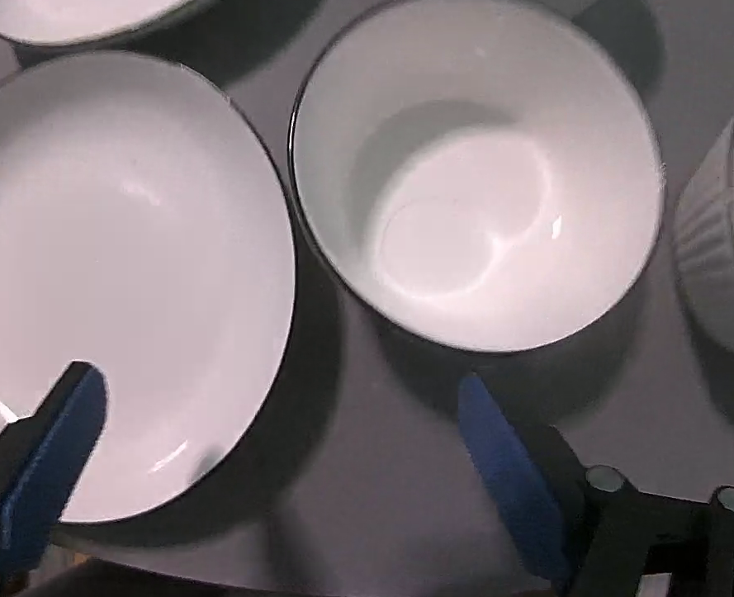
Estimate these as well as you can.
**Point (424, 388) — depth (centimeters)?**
17.1 cm from the camera.

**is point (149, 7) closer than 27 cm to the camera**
Yes

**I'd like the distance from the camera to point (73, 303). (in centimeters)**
Point (73, 303) sits about 16.6 cm away.

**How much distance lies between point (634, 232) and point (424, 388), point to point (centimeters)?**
About 8.7 cm.

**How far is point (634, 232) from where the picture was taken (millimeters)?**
The depth is 150 mm.

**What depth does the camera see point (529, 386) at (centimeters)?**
17.3 cm.

